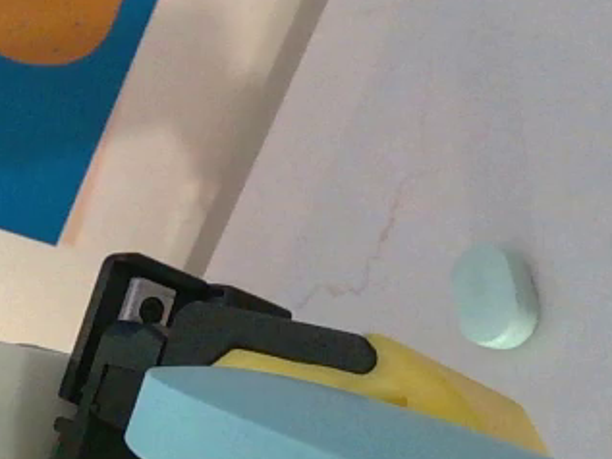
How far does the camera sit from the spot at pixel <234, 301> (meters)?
Around 0.164 m.
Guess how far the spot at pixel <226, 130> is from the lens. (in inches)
Around 29.6 in.
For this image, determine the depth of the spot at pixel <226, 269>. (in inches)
Around 27.2 in.
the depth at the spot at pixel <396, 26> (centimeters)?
Around 61.2 cm.
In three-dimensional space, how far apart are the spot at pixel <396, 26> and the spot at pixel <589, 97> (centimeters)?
Around 19.5 cm.
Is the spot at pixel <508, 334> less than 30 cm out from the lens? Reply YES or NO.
NO.
